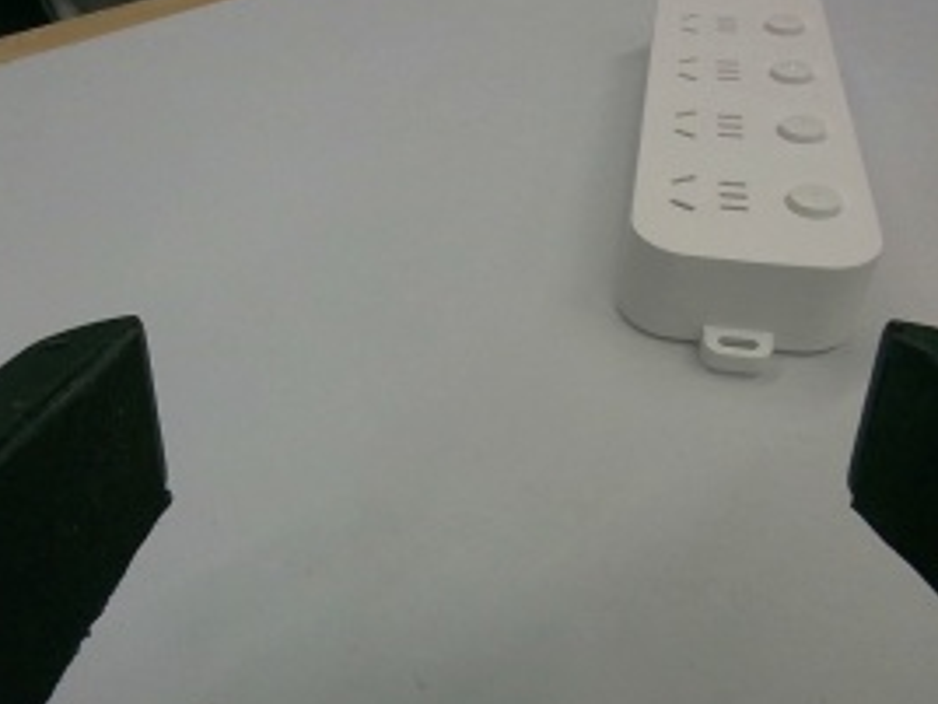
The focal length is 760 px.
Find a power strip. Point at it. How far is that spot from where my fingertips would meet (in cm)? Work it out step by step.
Where the fingertips would meet: at (519, 399), depth ~ 11.2 cm
Power strip: at (754, 253), depth ~ 20.5 cm
Ahead = object depth - fingertip depth = 20.5 - 11.2 = 9.3 cm
Right of the fingertips ~ 7.2 cm
Down from the fingertips ~ -3.8 cm
Total distance = sqrt(ahead**2 + right**2 + down**2) = sqrt(9.3**2 + 7.2**2 + (-3.8)**2) = 12.4 cm
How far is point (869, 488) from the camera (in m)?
0.089
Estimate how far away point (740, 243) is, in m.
0.208
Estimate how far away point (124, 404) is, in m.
0.083
